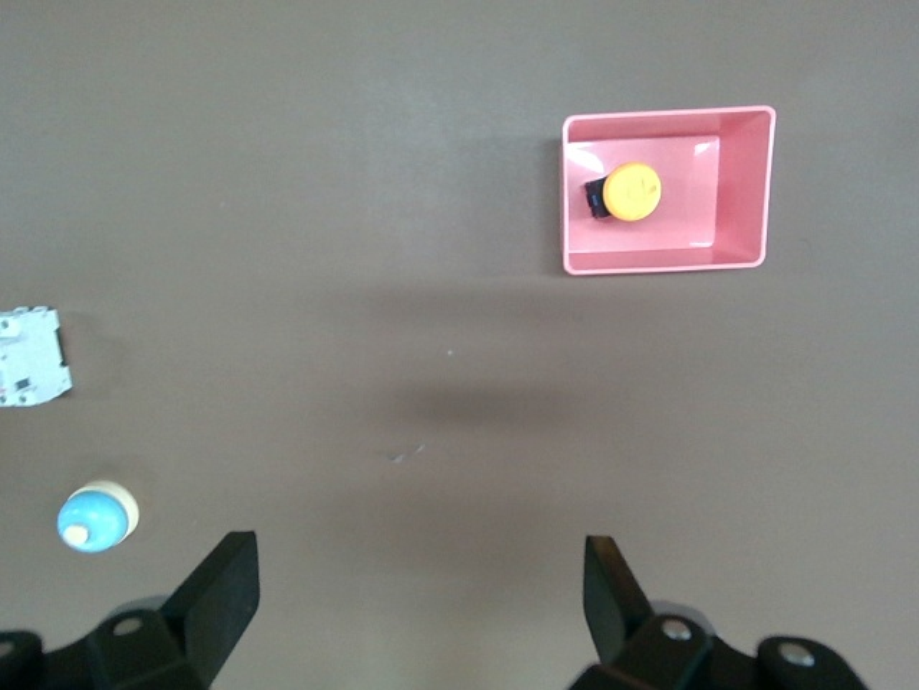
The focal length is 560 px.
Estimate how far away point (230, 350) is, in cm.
49.3
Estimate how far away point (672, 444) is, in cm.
50.4
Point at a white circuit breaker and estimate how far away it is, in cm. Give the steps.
Location: (33, 373)
Endpoints: (35, 308), (35, 404)
Apparent size = 404 - 308 = 96 px
Real size ≈ 8.2 cm
Depth = focal length · real size / apparent size = 560 · 8.2 / 96 = 47.8 cm
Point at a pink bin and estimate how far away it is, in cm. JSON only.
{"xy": [710, 154], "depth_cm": 44.4}
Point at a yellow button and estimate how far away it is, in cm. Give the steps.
Location: (633, 186)
Endpoints: (603, 191), (661, 191)
Apparent size = 661 - 603 = 58 px
Real size ≈ 3.9 cm
Depth = focal length · real size / apparent size = 560 · 3.9 / 58 = 37.7 cm
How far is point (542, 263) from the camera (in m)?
0.469
